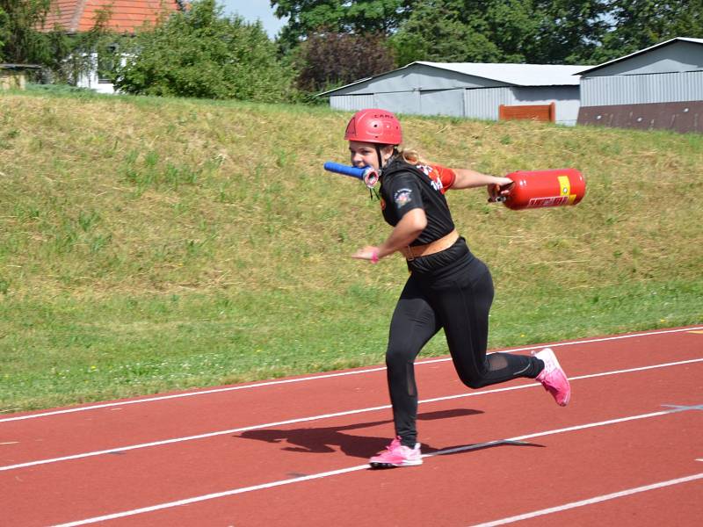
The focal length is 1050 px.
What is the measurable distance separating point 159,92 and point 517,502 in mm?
24327

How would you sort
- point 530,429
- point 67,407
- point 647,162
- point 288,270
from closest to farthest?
point 530,429 < point 67,407 < point 288,270 < point 647,162

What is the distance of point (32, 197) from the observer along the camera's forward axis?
18469 millimetres

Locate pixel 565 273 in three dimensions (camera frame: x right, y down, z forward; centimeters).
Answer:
(419, 20, 2061)

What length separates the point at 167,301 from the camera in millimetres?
16578

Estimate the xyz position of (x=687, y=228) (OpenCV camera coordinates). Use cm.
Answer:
(756, -78, 2366)

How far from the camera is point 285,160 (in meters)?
22.4

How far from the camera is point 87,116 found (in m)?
21.6

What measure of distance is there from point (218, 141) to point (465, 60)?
5479 cm

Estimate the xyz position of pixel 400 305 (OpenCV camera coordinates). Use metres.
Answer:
(0.31, 0.27, 6.72)

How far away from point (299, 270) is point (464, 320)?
12.4 metres

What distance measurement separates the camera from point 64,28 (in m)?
40.2

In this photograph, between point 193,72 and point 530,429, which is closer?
point 530,429

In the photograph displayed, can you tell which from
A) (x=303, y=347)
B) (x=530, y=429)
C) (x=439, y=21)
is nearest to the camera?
(x=530, y=429)

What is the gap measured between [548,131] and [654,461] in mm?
21800

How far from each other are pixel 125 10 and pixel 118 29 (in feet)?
26.1

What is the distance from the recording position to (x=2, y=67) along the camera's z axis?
34094mm

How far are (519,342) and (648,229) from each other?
1169 cm

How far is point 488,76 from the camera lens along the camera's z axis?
4503 centimetres

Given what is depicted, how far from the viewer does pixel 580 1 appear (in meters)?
77.5

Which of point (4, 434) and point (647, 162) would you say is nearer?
point (4, 434)

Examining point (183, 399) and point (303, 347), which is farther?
point (303, 347)

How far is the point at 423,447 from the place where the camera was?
7301mm
